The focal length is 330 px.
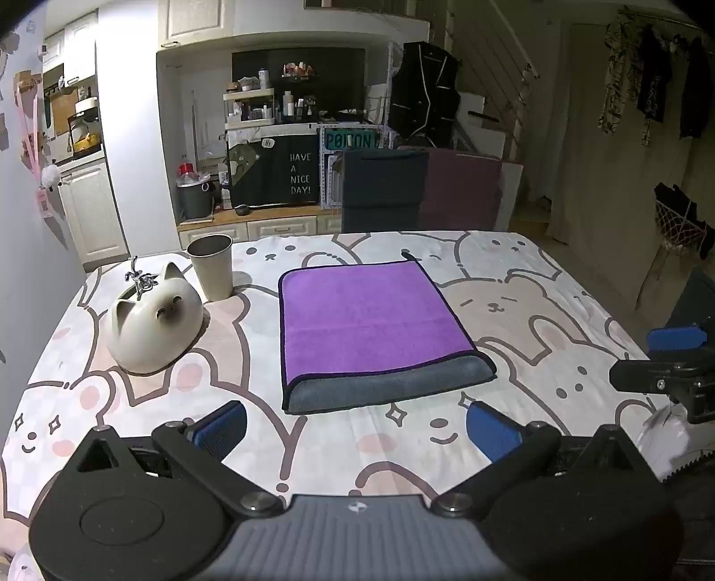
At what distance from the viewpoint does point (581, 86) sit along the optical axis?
189.1 centimetres

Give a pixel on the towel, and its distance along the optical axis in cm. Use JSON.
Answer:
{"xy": [371, 322], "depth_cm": 54.5}

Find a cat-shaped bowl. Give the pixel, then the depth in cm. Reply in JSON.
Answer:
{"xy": [154, 322], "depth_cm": 41.2}

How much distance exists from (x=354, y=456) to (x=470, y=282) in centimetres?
45.2

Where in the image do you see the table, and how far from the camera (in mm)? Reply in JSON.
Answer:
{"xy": [559, 313], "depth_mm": 598}

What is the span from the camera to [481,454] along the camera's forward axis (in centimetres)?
37.3

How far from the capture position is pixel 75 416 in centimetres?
35.3

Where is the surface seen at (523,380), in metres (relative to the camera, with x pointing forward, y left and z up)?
(0.465, -0.258, -0.083)

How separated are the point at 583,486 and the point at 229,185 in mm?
2399

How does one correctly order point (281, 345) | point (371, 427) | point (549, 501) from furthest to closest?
point (281, 345)
point (371, 427)
point (549, 501)

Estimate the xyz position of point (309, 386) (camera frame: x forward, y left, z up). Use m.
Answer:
(0.418, 0.059, -0.076)

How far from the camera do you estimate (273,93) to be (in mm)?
1693

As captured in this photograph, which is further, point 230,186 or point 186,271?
point 230,186

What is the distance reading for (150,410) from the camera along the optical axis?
0.386 metres

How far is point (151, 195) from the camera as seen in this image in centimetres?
180.8

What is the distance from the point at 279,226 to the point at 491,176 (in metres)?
1.525

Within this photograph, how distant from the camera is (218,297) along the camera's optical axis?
57.6 centimetres

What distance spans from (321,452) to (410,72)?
2158 millimetres

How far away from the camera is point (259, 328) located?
52.7 centimetres

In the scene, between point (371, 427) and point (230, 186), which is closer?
point (371, 427)

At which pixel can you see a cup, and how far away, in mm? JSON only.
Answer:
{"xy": [210, 266], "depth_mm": 524}
